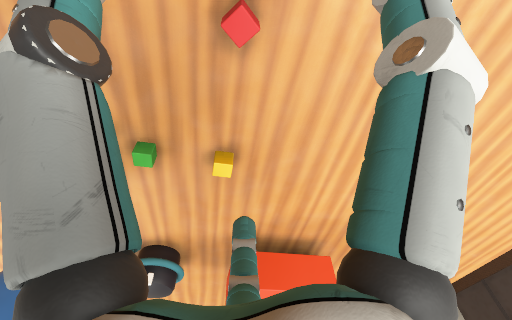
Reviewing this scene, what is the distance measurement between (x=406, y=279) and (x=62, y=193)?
0.06 metres

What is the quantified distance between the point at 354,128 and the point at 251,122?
157mm

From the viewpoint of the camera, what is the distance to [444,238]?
1.62 inches

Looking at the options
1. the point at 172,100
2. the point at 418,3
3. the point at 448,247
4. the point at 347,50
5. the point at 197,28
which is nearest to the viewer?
the point at 448,247

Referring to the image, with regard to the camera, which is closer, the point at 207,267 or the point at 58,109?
the point at 58,109

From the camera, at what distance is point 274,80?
1.083 ft

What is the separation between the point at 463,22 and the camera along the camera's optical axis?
0.29 meters

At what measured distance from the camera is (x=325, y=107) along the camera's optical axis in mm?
360

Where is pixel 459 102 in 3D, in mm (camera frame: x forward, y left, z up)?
(49, -39, 11)

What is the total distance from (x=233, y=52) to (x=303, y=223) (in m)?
0.39

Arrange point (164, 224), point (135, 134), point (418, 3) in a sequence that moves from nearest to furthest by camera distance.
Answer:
point (418, 3)
point (135, 134)
point (164, 224)

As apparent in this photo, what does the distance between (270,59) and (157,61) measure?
0.451 ft

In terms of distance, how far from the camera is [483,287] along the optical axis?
2.40 meters

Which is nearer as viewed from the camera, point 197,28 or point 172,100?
point 197,28

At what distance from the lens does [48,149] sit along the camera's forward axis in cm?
4.2

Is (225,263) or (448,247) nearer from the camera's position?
(448,247)

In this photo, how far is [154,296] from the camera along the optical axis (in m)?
0.58

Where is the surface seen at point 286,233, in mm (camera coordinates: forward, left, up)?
(584, -70, -169)

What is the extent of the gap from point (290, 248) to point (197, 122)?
416 mm

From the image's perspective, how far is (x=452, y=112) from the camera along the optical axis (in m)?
0.05

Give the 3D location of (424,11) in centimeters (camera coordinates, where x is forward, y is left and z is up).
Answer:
(6.1, -4.0, 3.6)

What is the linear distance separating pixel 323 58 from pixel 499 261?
3.05 meters

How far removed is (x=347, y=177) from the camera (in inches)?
18.15
